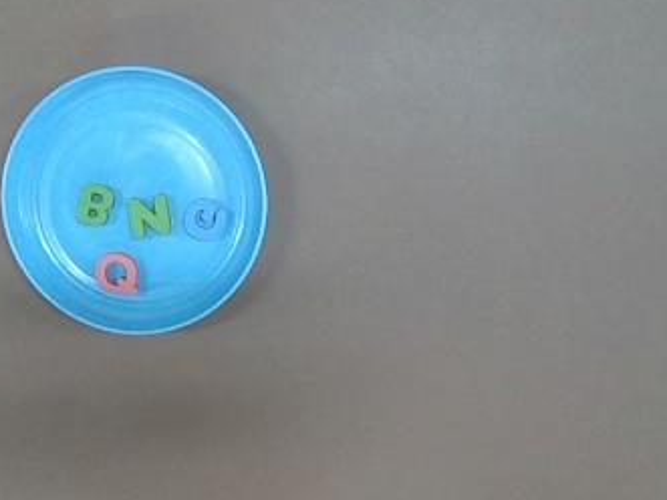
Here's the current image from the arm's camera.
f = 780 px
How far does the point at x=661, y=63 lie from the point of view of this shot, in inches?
Around 23.8 inches.
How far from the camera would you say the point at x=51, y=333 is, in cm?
About 60.5 centimetres.
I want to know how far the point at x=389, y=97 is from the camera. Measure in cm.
Roughly 59.9 centimetres from the viewpoint.
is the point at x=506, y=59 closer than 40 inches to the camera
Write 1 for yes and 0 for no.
1
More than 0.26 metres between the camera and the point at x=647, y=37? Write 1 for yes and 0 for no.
1
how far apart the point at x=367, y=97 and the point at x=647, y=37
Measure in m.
About 0.209 metres apart.
